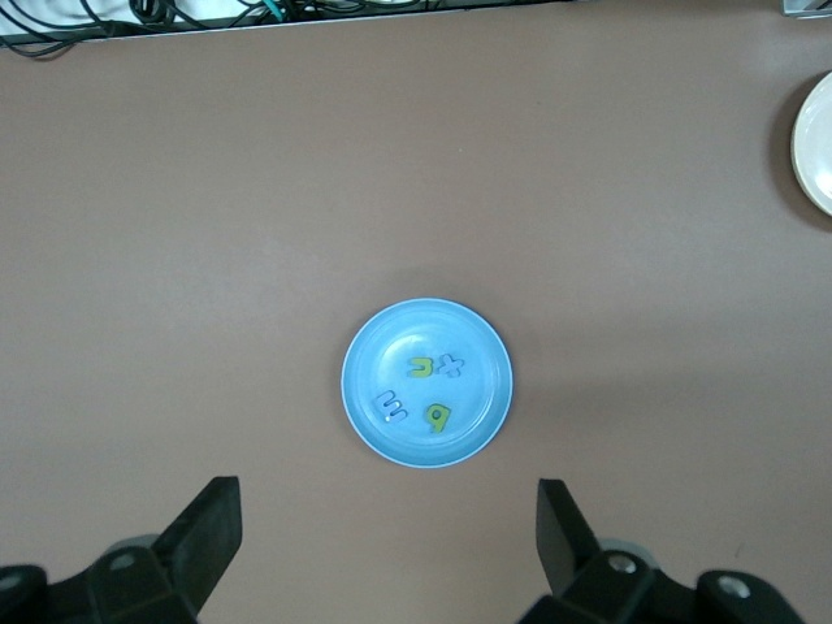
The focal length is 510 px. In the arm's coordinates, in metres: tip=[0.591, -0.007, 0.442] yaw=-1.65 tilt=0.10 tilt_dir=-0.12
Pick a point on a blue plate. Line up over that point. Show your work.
Blue plate: pixel (391, 341)
Where the gripper would land: (411, 374)
Gap right in the image ~ -0.023 m
Gap up in the image ~ 0.040 m
Image right, in the arm's axes = (cos(yaw), sin(yaw)) = (cos(-1.65), sin(-1.65)) = (-0.079, -0.997)
Image up, in the arm's axes = (-sin(yaw), cos(yaw)) = (0.997, -0.079)
Move = gap right * image right + gap up * image up = -0.023 * (-0.079, -0.997) + 0.040 * (0.997, -0.079) = (0.042, 0.020) m
Goal = tip + move = (0.591, -0.007) + (0.042, 0.020) = (0.633, 0.013) m
Length of the move = sqrt(0.042**2 + 0.020**2) = 0.047 m
Lined up to begin with (within 0.02 m)? 0.047 >= 0.02, so no
